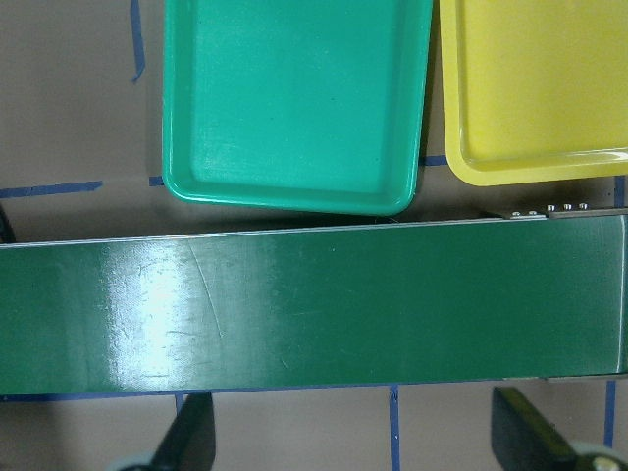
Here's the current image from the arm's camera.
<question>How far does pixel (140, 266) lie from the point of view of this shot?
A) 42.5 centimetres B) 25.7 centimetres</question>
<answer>A</answer>
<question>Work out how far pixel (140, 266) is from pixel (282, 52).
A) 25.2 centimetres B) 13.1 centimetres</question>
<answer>A</answer>
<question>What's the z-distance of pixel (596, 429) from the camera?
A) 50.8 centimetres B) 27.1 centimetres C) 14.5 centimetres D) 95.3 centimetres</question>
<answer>A</answer>
